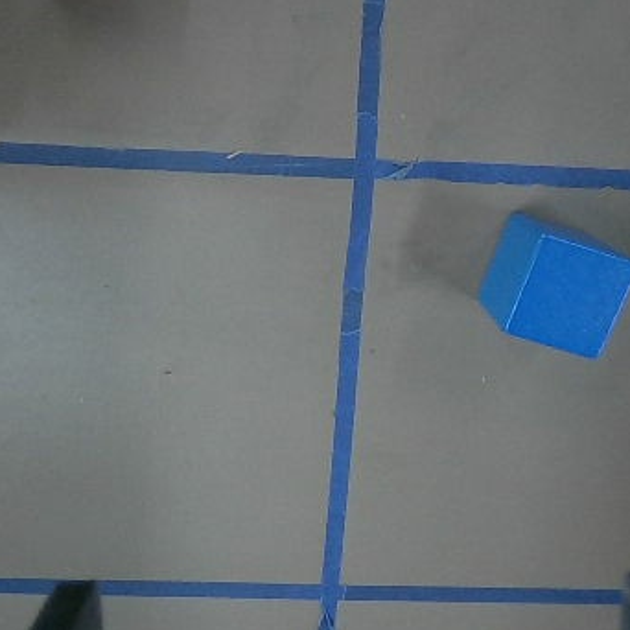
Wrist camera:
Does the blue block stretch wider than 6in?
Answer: no
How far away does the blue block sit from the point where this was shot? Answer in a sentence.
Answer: I'd say 15.0in.
